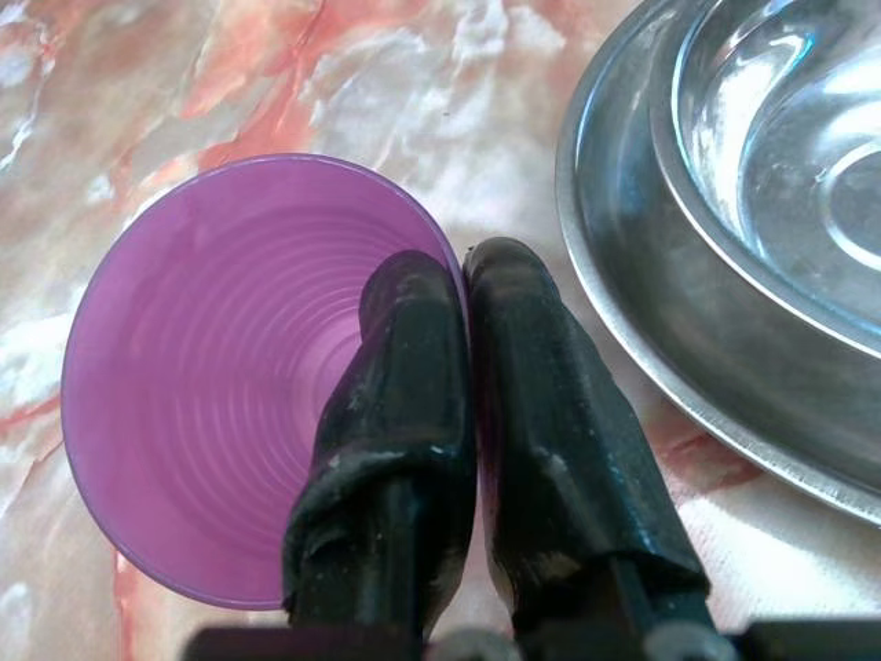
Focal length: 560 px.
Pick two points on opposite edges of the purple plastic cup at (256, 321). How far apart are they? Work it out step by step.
True size ≈ 8.5 cm
Edge pixels: (119, 551), (351, 165)
Size in pixels = √((351 - 119)² + (551 - 165)²) = 450 px
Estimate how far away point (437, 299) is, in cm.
7.5
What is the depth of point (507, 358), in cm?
6.6
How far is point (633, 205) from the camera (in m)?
0.150
